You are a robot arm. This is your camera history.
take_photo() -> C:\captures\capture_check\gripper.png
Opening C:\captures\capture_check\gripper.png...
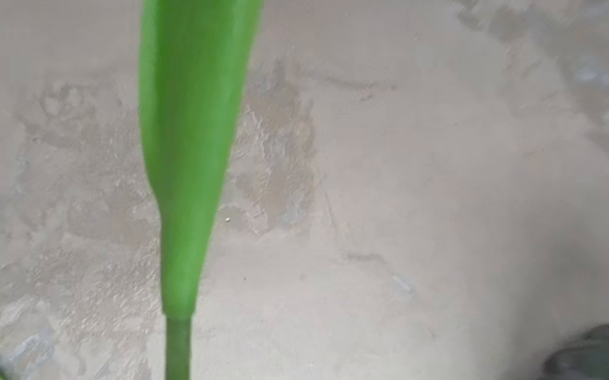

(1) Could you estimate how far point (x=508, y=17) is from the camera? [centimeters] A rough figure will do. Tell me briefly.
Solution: 29cm.
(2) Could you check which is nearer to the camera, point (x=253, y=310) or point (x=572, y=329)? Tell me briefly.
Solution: Point (x=253, y=310) is closer.
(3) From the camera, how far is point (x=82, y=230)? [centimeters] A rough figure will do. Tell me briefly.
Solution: It's 21cm away.
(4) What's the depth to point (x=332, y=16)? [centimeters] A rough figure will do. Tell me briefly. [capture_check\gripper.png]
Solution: I'd say 27cm.
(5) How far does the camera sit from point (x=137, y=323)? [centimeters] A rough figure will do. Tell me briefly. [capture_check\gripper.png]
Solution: Roughly 21cm from the viewpoint.
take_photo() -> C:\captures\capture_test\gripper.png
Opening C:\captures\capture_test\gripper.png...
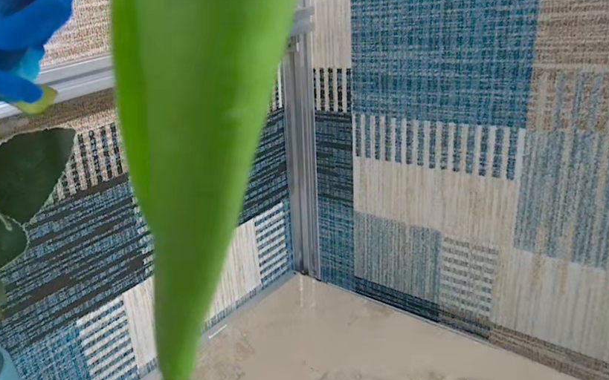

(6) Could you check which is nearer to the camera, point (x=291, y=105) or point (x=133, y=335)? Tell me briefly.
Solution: Should be point (x=133, y=335).
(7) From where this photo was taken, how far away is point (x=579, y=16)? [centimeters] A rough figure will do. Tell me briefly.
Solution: 59cm, roughly.
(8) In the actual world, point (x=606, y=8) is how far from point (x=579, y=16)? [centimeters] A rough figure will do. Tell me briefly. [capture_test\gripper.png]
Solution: roughly 2cm
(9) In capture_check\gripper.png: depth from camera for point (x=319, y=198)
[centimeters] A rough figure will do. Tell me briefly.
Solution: The camera is 24cm from point (x=319, y=198).
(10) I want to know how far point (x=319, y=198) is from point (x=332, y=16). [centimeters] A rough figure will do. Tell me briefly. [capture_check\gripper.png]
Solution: About 9cm, straight-line.
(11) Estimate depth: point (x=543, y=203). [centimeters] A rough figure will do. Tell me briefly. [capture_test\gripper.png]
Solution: 67cm or so.
